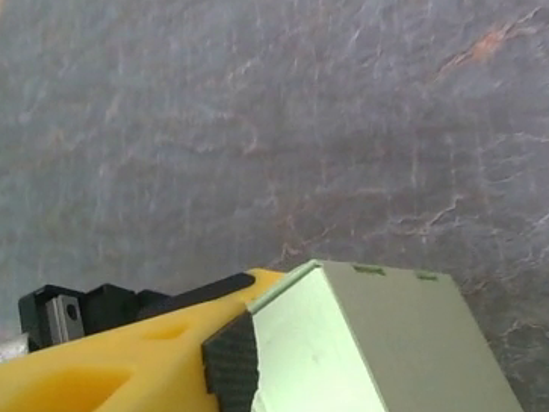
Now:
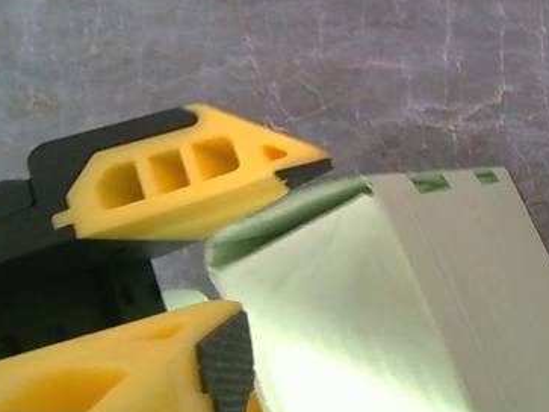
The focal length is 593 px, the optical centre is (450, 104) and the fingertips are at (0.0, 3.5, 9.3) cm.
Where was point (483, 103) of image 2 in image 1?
[442, 210]
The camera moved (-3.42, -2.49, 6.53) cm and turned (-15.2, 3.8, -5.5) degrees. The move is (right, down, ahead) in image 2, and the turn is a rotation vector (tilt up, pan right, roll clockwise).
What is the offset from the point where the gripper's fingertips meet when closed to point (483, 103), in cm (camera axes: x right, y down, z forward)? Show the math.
In image 1: (442, 210)
Lens distortion: small
Corrected for the turn = (442, 210) rotated by (15.2, -3.8, 5.5) degrees = (400, 49)
Shift in x = 400 - 483 = -83 px
Pixels from centre = 400 - 450 = -50 px
Depth = (focal length · move right - pixels from centre · move ahead) / shift = (593 · (-3.42) - (-50) · 6.53) / (-83) = (-2028.06 - (-326.5)) / (-83) = -1701.56 / (-83) = 20.5 cm
Right of the camera = (x - centre x) · depth / focal length = (483 - 450) · 20.5 / 593 = 1.1 cm
Down from the camera = (y - centre y) · depth / focal length = (103 - 104) · 20.5 / 593 = 0.0 cm
From the fingertips = (right, down, depth) - fingertips = (1.1, 0.0, 20.5) - (0.0, 3.5, 9.3) = (1.1, -3.5, 11.2) cm
Is that point where the fingertips would close? no
